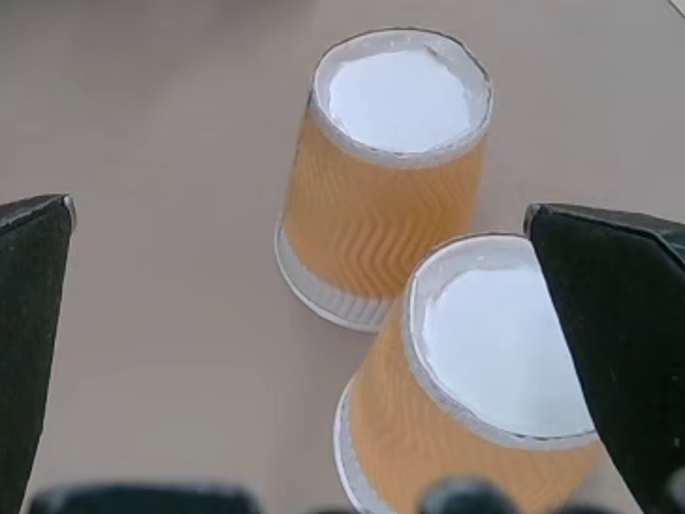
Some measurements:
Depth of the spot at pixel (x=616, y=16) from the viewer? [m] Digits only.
0.37
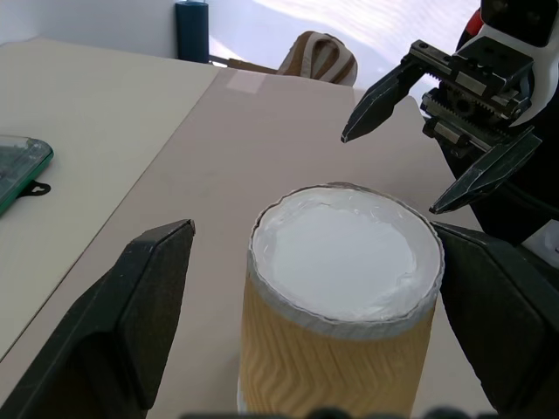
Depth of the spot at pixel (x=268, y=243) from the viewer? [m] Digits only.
0.09
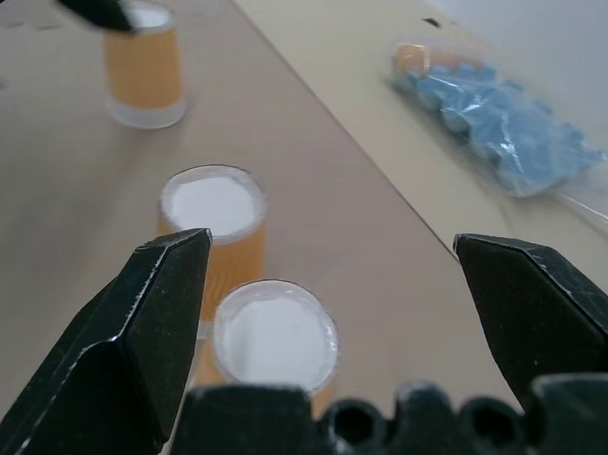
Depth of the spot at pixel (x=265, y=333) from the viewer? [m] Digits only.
0.16
